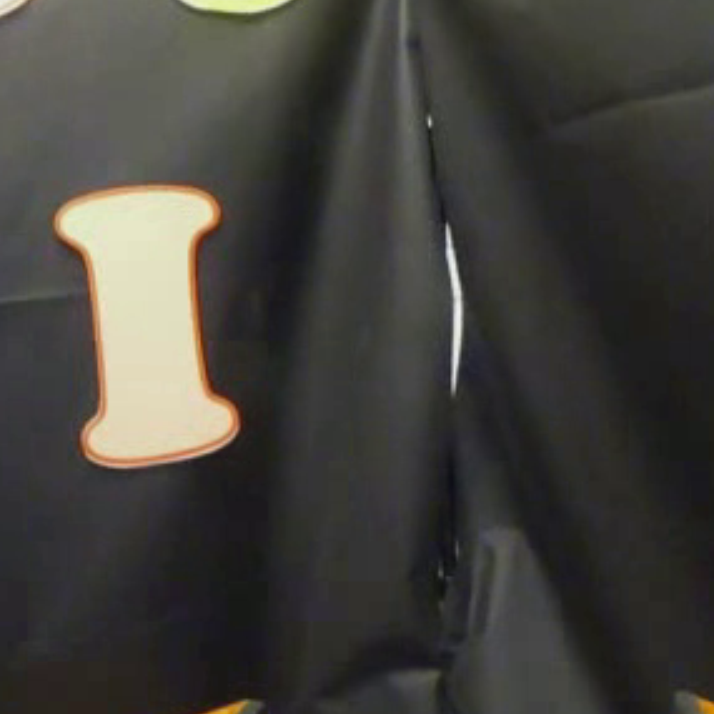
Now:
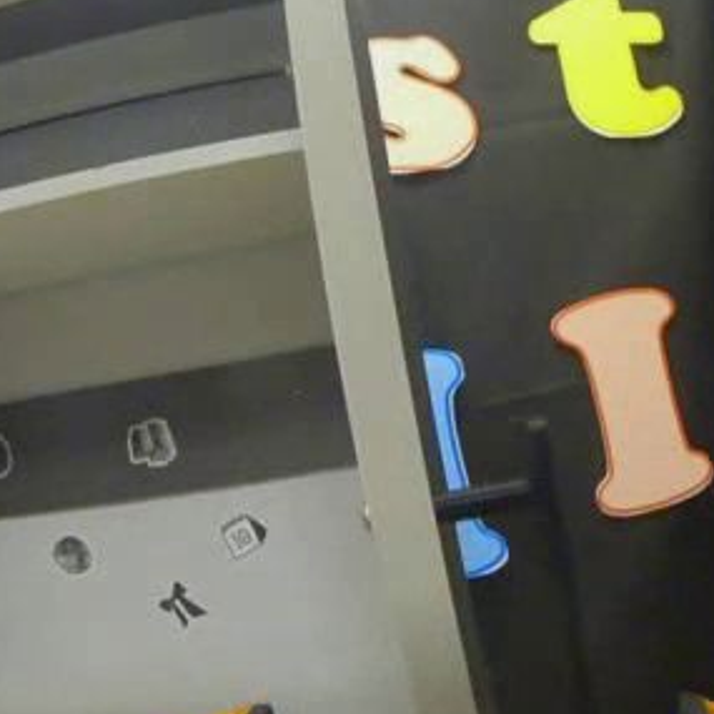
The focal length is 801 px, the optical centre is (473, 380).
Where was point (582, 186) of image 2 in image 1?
[144, 61]
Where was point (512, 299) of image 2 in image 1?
[15, 182]
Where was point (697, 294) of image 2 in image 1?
[257, 204]
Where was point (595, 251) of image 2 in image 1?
[134, 137]
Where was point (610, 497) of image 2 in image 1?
[98, 440]
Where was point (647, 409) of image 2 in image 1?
[161, 336]
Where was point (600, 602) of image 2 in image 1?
[72, 571]
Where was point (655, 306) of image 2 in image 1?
[192, 211]
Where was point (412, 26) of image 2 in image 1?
out of view
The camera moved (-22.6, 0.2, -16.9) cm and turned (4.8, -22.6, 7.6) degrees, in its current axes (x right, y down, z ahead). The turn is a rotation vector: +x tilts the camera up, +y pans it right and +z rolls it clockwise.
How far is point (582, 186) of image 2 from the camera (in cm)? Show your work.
Same point in image 1: (144, 61)
Lens distortion: too large to triangulate
Depth ≈ 103.6 cm
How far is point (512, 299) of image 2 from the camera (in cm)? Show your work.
Same point in image 1: (15, 182)
Lens distortion: too large to triangulate
Depth ≈ 100.1 cm
